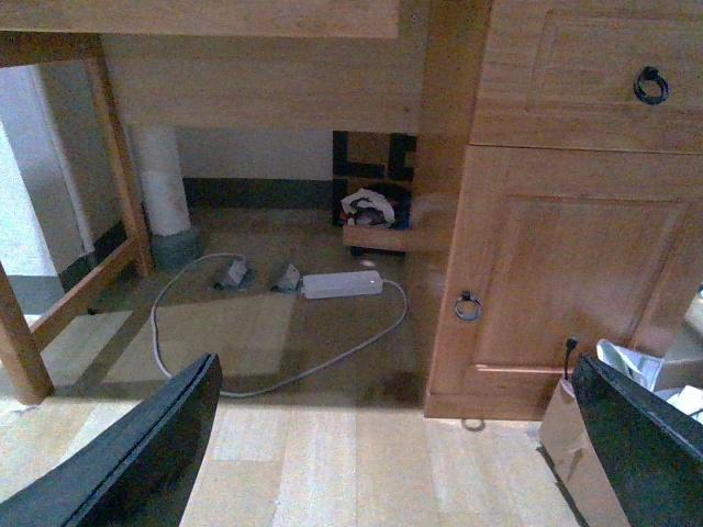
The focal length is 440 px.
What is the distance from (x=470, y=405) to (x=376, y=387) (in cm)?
18.1

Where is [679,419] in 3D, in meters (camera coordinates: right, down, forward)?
(0.058, 0.027, 0.077)

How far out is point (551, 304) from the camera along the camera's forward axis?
690 millimetres

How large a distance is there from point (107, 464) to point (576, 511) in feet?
2.59

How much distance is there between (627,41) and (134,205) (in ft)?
3.69

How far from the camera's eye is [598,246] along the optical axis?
638mm

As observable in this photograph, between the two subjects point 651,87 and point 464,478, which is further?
point 464,478

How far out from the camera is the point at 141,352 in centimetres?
91.8

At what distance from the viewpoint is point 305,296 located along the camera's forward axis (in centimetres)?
109.8

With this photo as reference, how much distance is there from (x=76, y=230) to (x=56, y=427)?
1.539ft

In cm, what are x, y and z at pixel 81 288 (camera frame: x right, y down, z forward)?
(-61.9, 4.4, 99.5)

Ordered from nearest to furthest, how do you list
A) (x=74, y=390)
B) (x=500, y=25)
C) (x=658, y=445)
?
(x=658, y=445)
(x=500, y=25)
(x=74, y=390)

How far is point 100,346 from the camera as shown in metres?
0.93

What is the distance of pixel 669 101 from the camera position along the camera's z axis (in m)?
0.53

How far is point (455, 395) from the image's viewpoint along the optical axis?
79.4cm

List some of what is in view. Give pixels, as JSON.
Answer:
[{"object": "cardboard box", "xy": [577, 439]}]

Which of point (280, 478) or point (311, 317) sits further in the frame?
point (311, 317)

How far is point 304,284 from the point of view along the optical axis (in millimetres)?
1112
